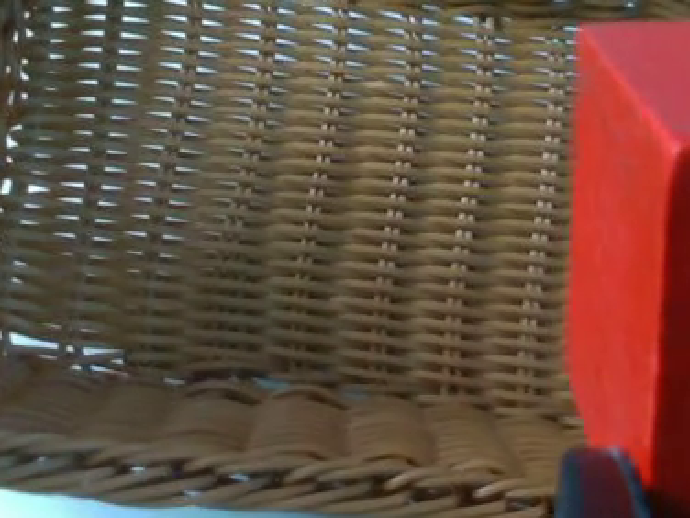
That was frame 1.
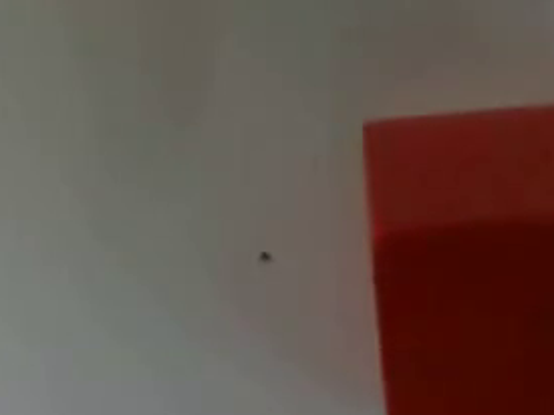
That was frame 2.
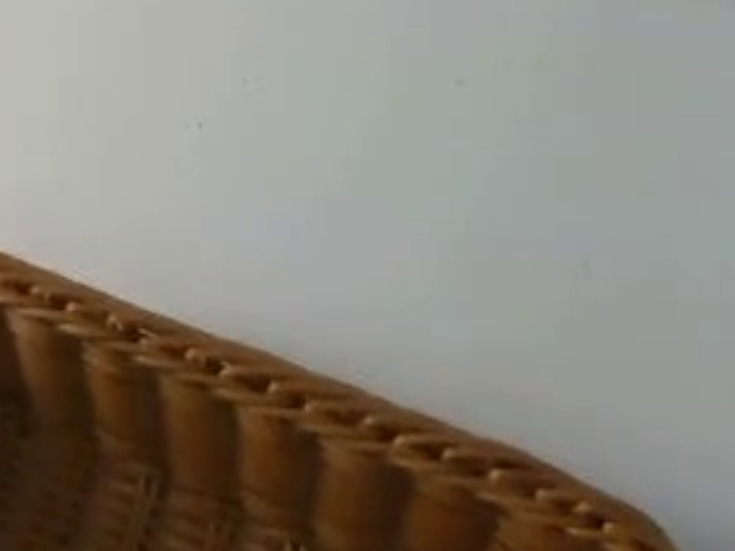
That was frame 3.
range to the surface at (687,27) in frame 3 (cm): 52.5
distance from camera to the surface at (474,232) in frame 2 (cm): 13.8
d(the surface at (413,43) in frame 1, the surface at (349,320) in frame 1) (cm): 9.5
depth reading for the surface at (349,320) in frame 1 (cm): 35.4
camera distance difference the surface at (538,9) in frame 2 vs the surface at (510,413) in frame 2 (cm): 3.9
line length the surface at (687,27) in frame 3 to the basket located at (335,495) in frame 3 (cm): 20.0
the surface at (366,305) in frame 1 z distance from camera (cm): 35.5
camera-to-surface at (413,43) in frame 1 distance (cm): 37.0
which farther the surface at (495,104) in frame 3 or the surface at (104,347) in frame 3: surface at (495,104) in frame 3
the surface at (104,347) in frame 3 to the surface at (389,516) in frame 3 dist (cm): 9.2
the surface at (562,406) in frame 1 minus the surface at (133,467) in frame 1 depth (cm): 5.6
